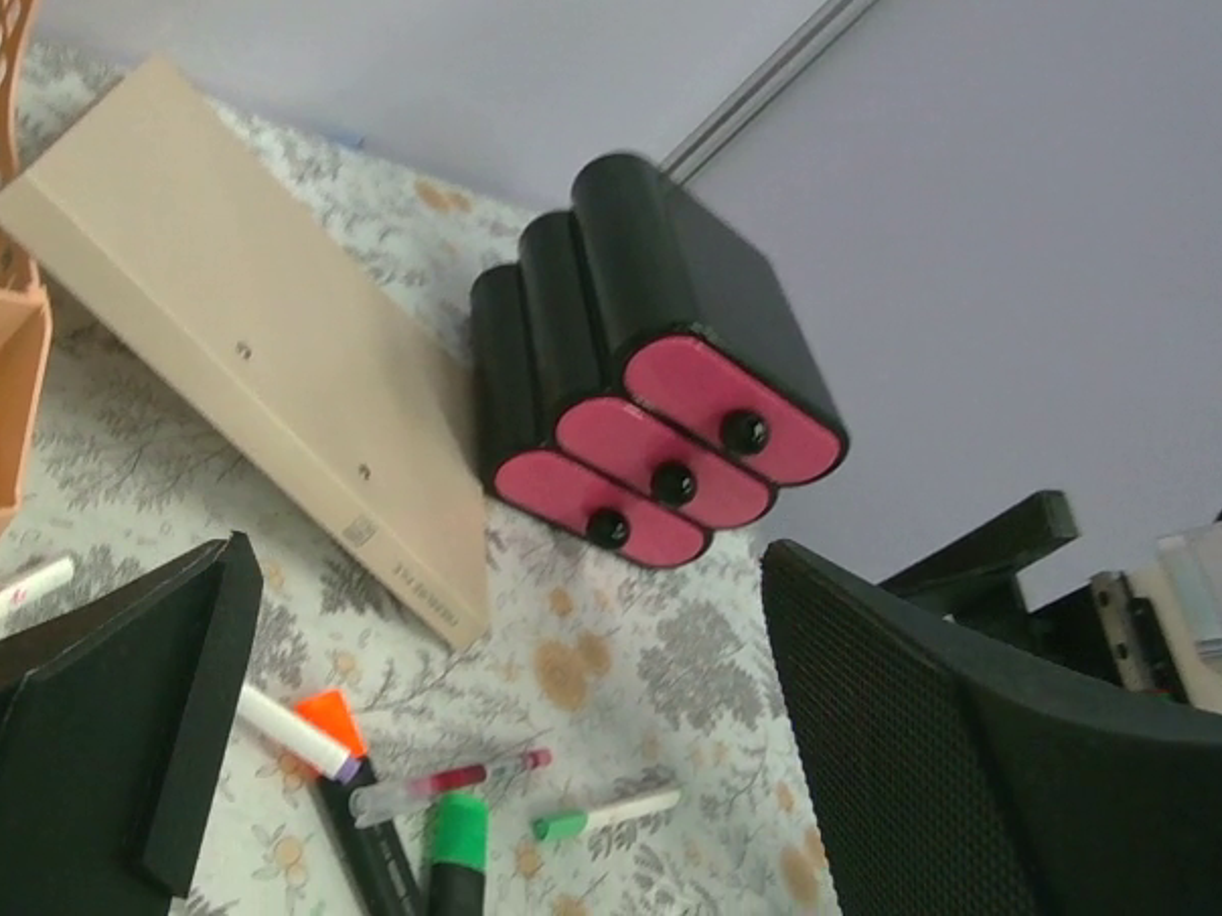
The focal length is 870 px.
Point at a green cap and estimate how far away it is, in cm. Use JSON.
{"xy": [461, 813], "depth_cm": 40.0}
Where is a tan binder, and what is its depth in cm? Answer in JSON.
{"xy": [150, 215], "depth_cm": 37.8}
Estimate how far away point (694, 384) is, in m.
0.51
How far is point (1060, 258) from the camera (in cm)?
74.8
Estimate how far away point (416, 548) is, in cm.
44.2
